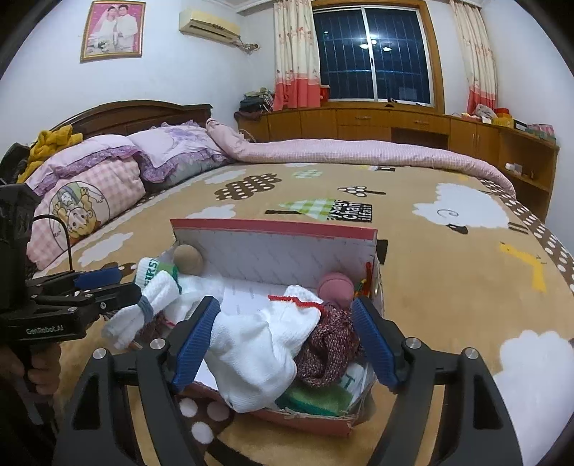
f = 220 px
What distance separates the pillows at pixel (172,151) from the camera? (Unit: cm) Its depth is about 86.9cm.
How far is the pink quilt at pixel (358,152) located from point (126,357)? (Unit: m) Roughly 0.970m.
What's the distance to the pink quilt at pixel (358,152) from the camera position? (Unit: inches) The depth is 33.6in.
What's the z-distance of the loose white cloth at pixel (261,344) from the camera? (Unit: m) It's 0.101m away.
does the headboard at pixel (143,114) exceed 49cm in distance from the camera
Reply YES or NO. YES
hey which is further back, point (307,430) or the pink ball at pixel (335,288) I'd go with the pink ball at pixel (335,288).
